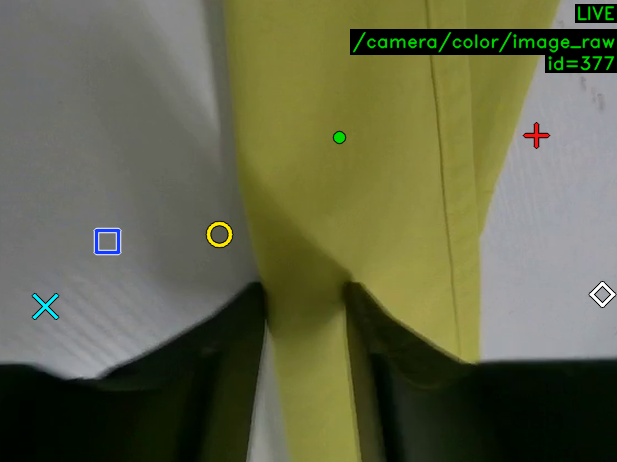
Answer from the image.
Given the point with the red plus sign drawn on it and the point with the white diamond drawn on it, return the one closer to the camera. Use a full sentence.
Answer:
The point with the red plus sign drawn on it is closer to the camera.
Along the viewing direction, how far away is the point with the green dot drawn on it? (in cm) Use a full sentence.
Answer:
The camera is 12.7cm from the point with the green dot drawn on it.
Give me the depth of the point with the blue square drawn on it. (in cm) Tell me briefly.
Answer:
The depth is 12.4cm.
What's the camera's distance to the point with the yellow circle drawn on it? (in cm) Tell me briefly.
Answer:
I'd say 13.4cm.
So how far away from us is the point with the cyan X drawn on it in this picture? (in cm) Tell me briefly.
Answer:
Roughly 12.5cm.
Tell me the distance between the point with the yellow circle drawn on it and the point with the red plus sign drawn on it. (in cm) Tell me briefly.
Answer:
Close to 12.5cm.
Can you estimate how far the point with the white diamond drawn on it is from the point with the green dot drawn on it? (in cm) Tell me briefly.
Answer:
Straight line: 18.4cm.
